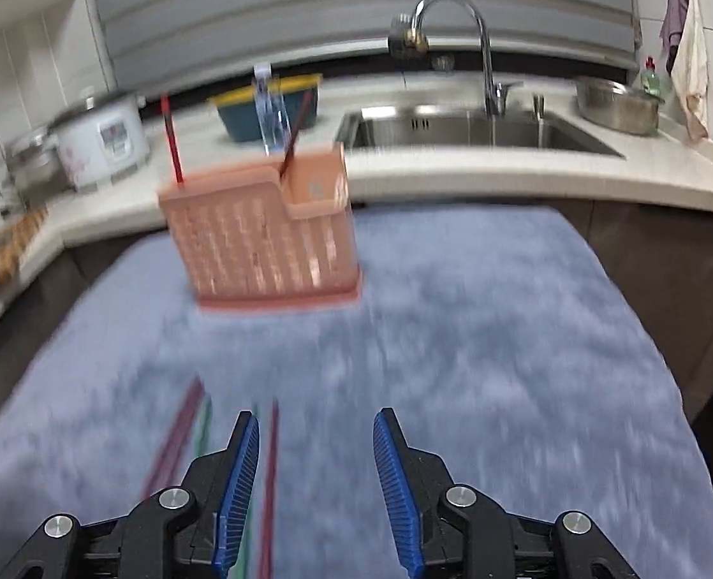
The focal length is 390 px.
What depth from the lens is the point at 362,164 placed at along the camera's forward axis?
1.978 feet

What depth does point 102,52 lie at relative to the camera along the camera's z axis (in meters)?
0.91

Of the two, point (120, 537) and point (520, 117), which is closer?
point (120, 537)

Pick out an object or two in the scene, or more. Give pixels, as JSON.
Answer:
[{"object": "water bottle", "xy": [271, 108]}]

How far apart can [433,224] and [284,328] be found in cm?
25.4

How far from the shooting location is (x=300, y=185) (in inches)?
15.15

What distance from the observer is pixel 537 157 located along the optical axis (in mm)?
590

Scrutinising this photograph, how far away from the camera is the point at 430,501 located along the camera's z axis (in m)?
0.07

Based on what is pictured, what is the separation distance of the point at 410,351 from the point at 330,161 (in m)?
0.19

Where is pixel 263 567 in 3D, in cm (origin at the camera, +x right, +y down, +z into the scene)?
(-5.2, 16.4, 18.7)

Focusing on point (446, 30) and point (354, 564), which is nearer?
point (354, 564)

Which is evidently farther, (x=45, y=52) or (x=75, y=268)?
(x=45, y=52)

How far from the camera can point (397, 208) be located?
57.2 cm

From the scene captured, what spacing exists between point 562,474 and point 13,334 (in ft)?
2.66

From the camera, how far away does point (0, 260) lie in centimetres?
50.3

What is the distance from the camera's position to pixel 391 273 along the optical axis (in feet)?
1.39

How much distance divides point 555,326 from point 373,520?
23.0 cm

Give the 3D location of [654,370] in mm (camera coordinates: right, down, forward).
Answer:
(261, 61, 265)
